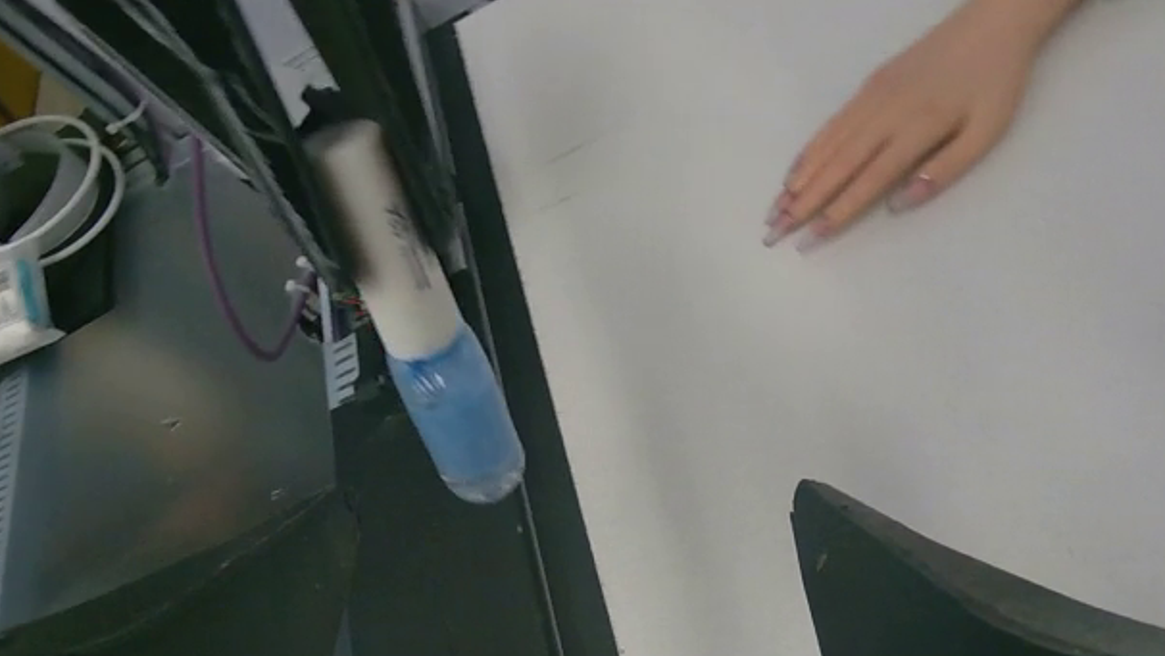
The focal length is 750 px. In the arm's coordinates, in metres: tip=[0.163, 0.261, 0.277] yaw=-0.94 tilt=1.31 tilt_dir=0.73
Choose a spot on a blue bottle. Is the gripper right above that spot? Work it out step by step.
Blue bottle: at (445, 378)
Spot straight below the gripper: (768, 649)
Offset right in the picture ≈ -0.023 m
Offset up in the picture ≈ 0.026 m
Picture right, in the arm's axes = (cos(yaw), sin(yaw)) = (cos(-0.94), sin(-0.94)) = (0.590, -0.808)
Picture up, in the arm's axes = (-sin(yaw), cos(yaw)) = (0.808, 0.590)
Move = offset right · picture right + offset up · picture up = -0.023 · (0.590, -0.808) + 0.026 · (0.808, 0.590) = (0.007, 0.034) m
Target = tip + move = (0.163, 0.261) + (0.007, 0.034) = (0.170, 0.295) m
Length of the move = √(0.007² + 0.034²) = 0.035 m
Lined up (within 0.02 m)? 0.035 ≥ 0.02, so no
